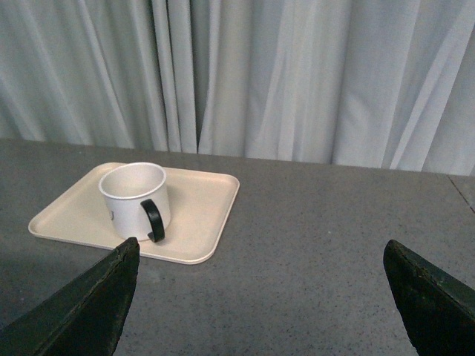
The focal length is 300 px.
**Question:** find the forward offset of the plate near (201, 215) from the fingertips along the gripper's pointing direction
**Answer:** I'd say 12.6 inches.

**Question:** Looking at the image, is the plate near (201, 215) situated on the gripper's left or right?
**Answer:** left

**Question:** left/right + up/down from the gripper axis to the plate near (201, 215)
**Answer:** Move the gripper 2.7 inches left and 8.8 inches down.

